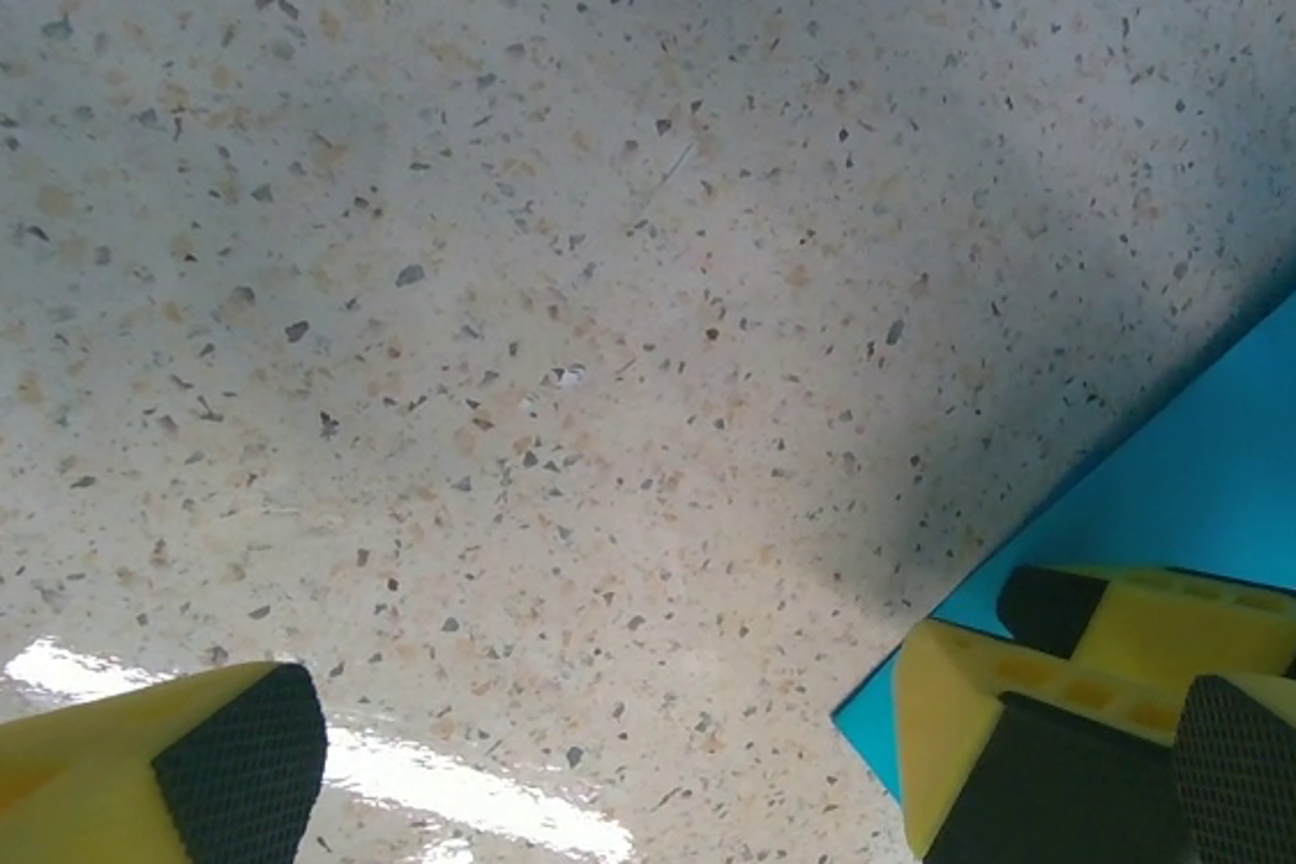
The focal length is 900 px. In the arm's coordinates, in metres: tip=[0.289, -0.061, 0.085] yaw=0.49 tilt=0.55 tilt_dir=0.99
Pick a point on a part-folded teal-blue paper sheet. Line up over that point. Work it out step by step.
Part-folded teal-blue paper sheet: at (1285, 441)
Where the gripper would land: (546, 491)
Error right in the picture ~ 0.208 m
Error up in the picture ~ -0.018 m (measured in the arm's xy plane; from this camera angle, the point appears above the landing spot)
Picture right, in the arm's axes = (cos(yaw), sin(yaw)) = (cos(0.49), sin(0.49)) = (0.882, 0.471)
Picture up, in the arm's axes = (-sin(yaw), cos(yaw)) = (-0.471, 0.882)
Move = error right * picture right + error up * picture up = 0.208 * (0.882, 0.471) + (-0.018) * (-0.471, 0.882) = (0.192, 0.082) m
Target = tip + move = (0.289, -0.061) + (0.192, 0.082) = (0.481, 0.021) m
Distance to move = sqrt(0.192**2 + 0.082**2) = 0.209 m
Lined up before the move (within 0.02 m)? 0.209 >= 0.02, so no
